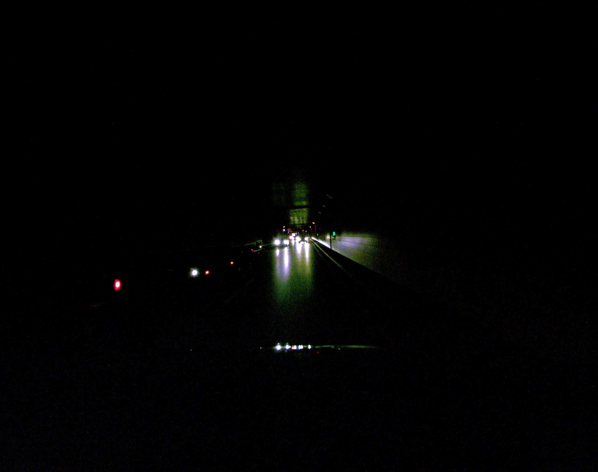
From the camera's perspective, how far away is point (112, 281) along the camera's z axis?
2.58 m

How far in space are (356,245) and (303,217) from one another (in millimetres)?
27378

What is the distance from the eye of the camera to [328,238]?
2198 centimetres

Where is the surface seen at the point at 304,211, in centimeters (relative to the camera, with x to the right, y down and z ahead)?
(61, -348, 2761)

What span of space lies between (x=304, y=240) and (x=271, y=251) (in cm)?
2114

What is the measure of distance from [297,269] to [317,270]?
43.9 inches

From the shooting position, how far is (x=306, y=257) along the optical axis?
50.8ft

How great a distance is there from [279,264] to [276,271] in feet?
6.86

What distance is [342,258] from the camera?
42.4ft

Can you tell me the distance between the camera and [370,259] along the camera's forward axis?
753cm

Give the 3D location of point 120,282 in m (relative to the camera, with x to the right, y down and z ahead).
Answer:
(-2.38, 0.58, 2.78)

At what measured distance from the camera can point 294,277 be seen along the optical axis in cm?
841

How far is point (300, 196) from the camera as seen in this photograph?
16.4 meters

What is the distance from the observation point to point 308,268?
10650 millimetres

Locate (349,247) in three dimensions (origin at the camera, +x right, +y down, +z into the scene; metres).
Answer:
(2.61, 0.50, 11.06)

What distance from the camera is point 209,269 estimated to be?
5423 mm
